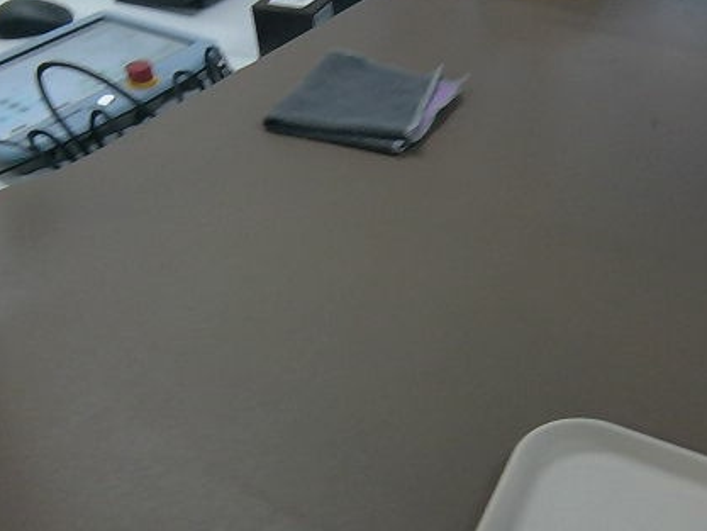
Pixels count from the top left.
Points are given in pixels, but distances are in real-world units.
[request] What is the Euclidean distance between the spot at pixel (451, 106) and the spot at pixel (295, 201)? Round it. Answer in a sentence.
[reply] The 3D distance between the spot at pixel (451, 106) and the spot at pixel (295, 201) comes to 7 in.
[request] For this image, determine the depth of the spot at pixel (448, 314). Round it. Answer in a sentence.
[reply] The scene depth at the spot at pixel (448, 314) is 17 in.
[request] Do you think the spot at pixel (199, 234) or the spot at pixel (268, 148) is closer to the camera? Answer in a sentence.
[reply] When the spot at pixel (199, 234) and the spot at pixel (268, 148) are compared by distance to the camera, the closer is the spot at pixel (199, 234).
